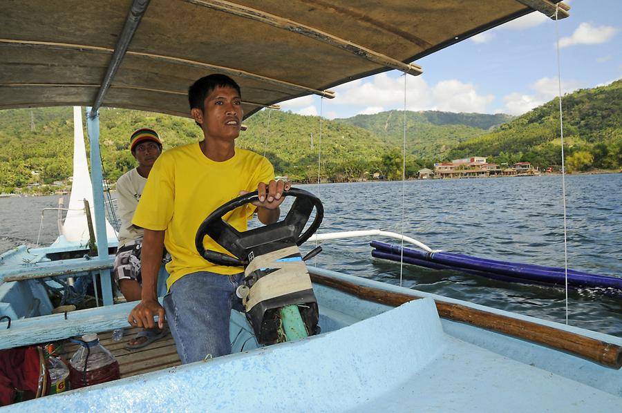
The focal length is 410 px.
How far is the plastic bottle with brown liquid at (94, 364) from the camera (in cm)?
211.3
